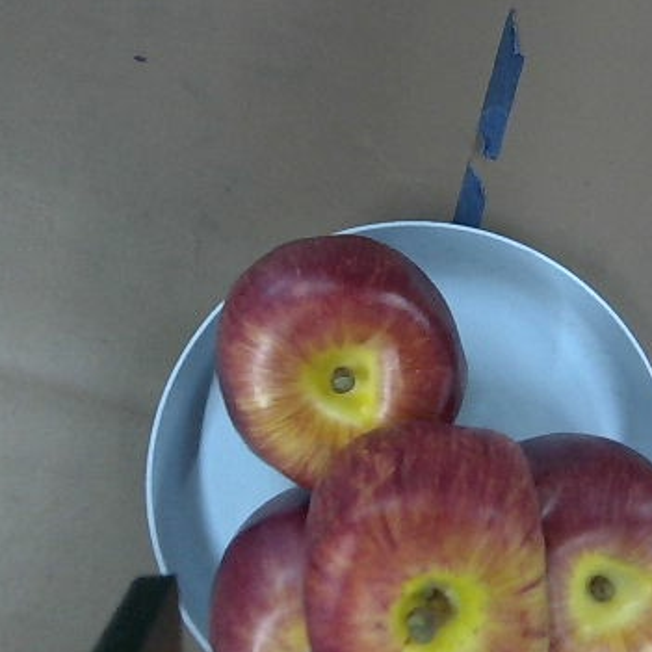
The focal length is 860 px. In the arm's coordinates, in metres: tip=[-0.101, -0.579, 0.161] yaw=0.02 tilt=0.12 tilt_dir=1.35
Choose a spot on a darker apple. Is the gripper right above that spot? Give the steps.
Darker apple: pixel (340, 346)
Spot straight below the gripper: (427, 550)
Gap right in the picture ≈ -0.019 m
Gap up in the picture ≈ 0.041 m
Picture right, in the arm's axes = (cos(yaw), sin(yaw)) = (cos(0.02), sin(0.02)) = (1.000, 0.020)
Picture up, in the arm's axes = (-sin(yaw), cos(yaw)) = (-0.020, 1.000)
Move = gap right * picture right + gap up * picture up = -0.019 * (1.000, 0.020) + 0.041 * (-0.020, 1.000) = (-0.020, 0.041) m
Target = tip + move = (-0.101, -0.579) + (-0.020, 0.041) = (-0.121, -0.538) m
Distance to move = sqrt((-0.020)^2 + 0.041^2) = 0.046 m
Lined up (within 0.02 m)? 0.046 >= 0.02, so no
